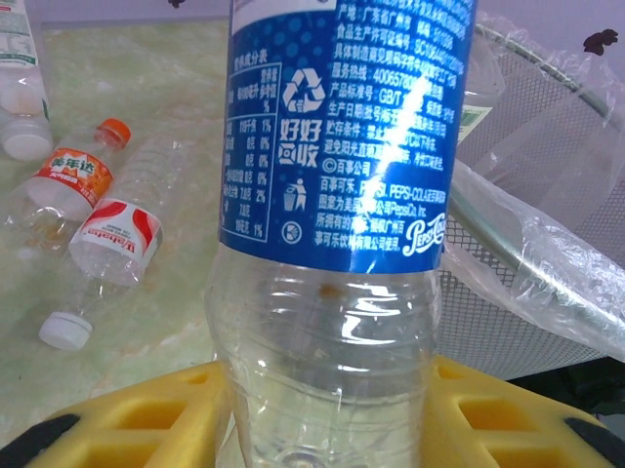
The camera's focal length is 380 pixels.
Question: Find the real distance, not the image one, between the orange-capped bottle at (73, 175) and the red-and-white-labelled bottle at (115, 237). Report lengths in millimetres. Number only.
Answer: 77

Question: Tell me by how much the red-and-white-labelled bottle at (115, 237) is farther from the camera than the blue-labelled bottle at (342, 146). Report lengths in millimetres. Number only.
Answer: 251

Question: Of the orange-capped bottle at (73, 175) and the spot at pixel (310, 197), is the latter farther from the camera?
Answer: No

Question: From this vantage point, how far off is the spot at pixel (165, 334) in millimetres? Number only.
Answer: 350

